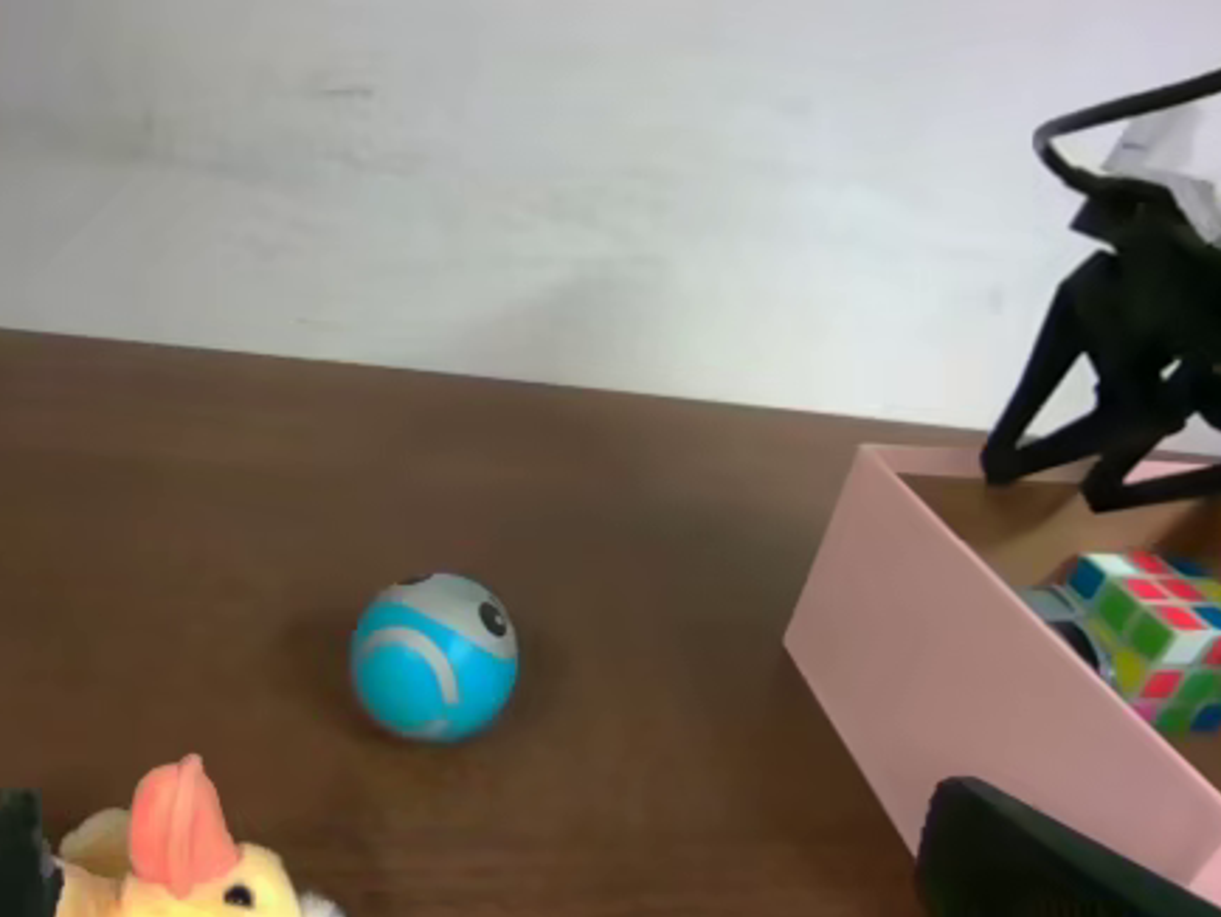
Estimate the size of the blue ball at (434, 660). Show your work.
Real span ≈ 5.6 cm
Edges: (434, 575), (434, 741)
Span in pixels = 741 − 575 = 166 px
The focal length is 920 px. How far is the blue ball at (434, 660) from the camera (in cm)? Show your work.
Depth = focal length × real span / span in pixels = 920 × 5.6 / 166 = 31.0 cm
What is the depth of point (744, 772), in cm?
34.1
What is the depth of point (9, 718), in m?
0.315
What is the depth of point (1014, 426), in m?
0.355
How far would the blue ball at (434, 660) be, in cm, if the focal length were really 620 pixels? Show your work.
Depth = focal length × real span / span in pixels = 620 × 5.6 / 166 = 20.9 cm
